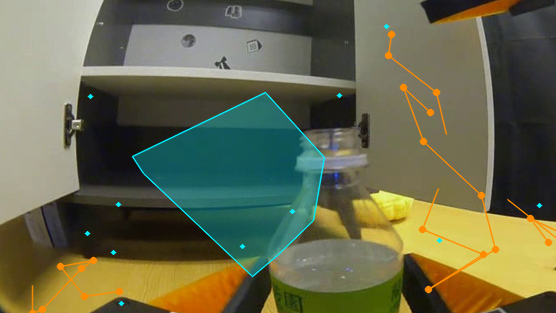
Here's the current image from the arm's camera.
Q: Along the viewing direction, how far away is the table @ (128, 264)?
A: 38 cm.
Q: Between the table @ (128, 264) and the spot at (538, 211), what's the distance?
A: 124 cm.
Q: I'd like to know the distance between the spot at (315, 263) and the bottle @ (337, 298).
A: 2 cm.
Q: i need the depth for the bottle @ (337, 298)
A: 9 cm.
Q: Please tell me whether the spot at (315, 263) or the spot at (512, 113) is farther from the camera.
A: The spot at (512, 113).
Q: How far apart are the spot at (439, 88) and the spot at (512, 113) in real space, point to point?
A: 80 cm.
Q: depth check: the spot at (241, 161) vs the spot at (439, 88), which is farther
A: The spot at (241, 161).
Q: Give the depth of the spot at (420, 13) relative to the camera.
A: 28 cm.
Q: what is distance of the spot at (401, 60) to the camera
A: 33 cm.
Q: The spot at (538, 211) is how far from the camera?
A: 65 cm.
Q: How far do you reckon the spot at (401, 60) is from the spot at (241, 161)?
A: 45 cm.
